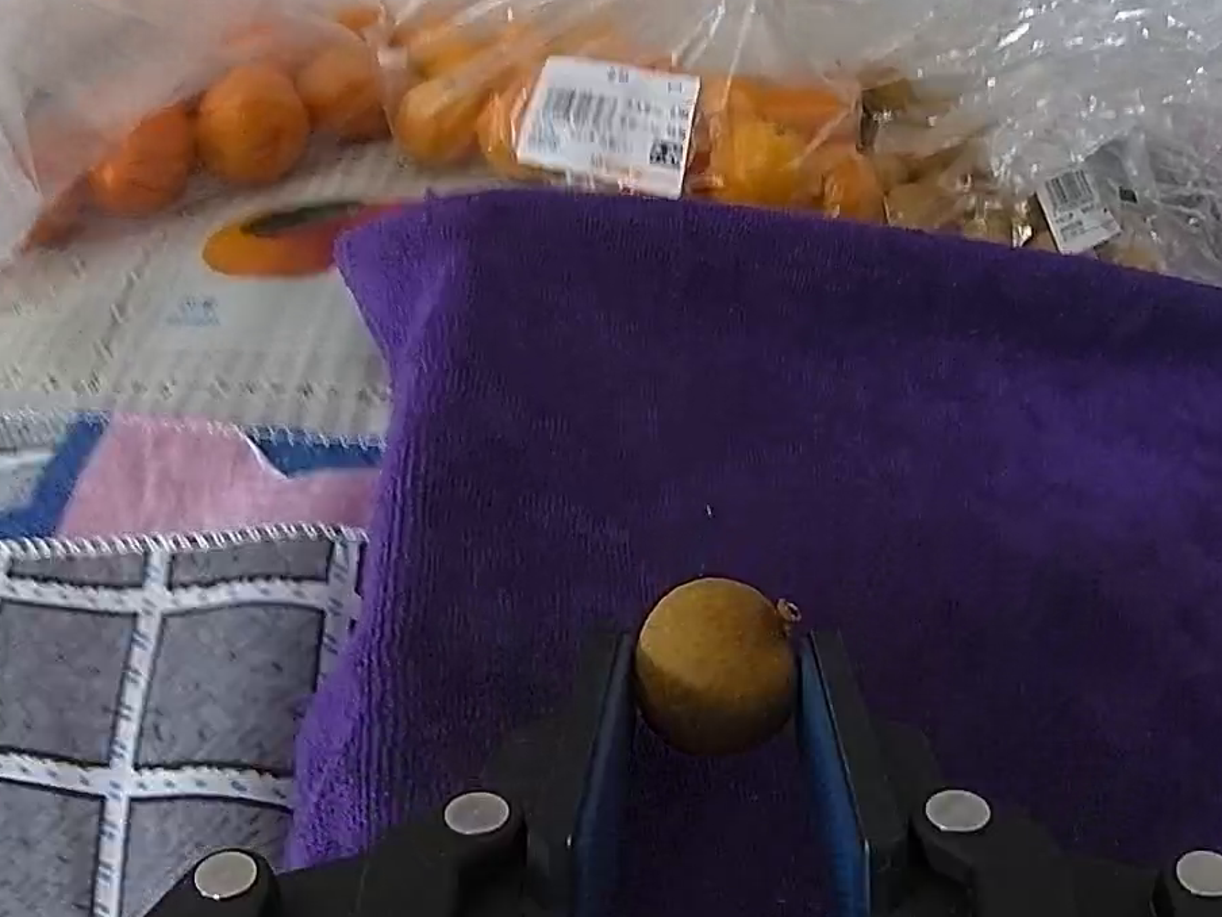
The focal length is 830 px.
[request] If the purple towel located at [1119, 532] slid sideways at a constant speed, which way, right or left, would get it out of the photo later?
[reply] left
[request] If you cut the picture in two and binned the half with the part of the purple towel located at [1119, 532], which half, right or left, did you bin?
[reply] right
